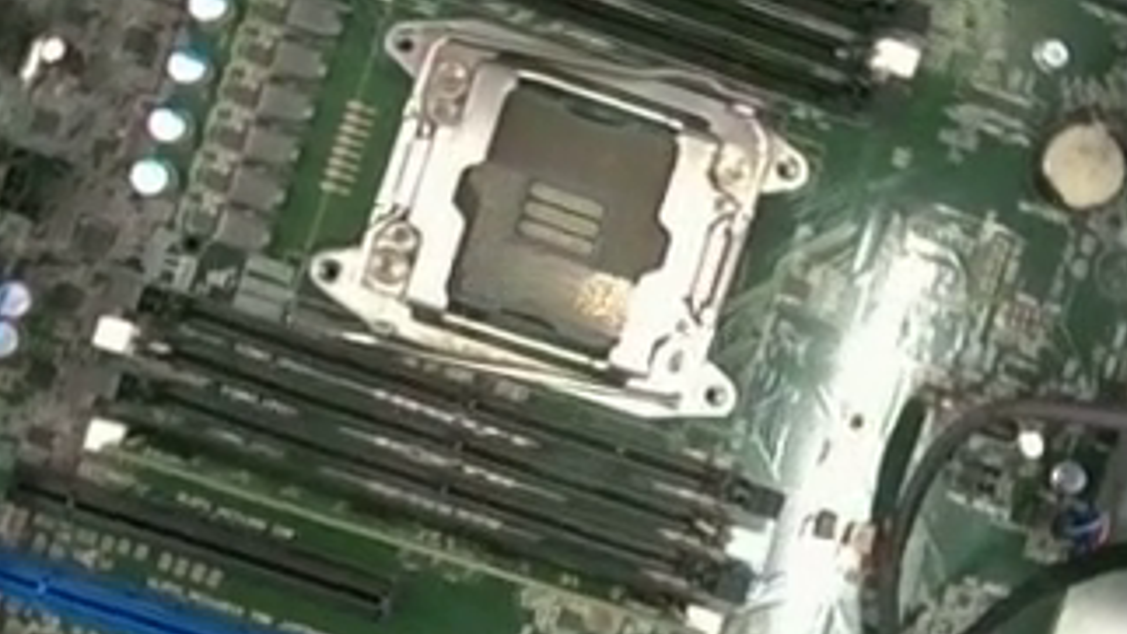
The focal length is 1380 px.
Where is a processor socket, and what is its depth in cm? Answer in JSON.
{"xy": [565, 208], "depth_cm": 32.4}
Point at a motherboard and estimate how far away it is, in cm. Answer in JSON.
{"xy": [404, 267], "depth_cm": 31.8}
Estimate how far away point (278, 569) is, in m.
0.312
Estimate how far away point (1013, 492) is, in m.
0.329
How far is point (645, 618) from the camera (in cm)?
32.1
